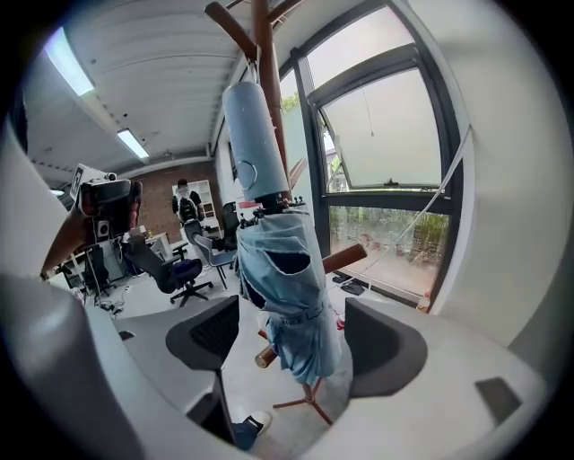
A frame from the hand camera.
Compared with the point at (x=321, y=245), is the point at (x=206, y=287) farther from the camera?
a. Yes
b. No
a. Yes
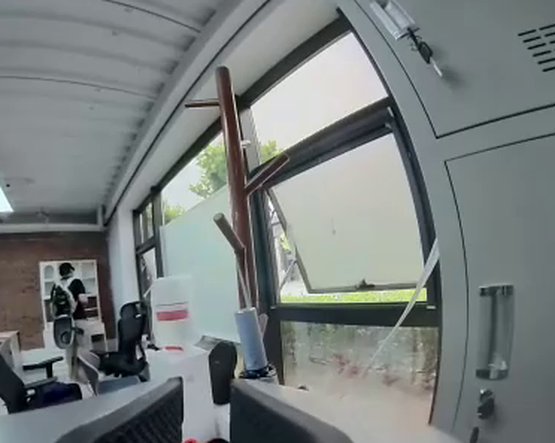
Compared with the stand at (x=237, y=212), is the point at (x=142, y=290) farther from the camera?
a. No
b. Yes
b. Yes
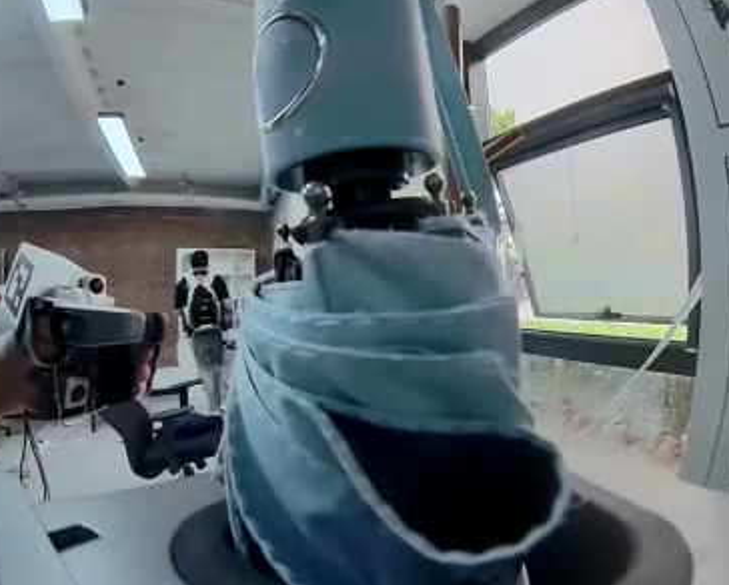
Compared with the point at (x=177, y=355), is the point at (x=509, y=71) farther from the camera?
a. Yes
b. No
b. No
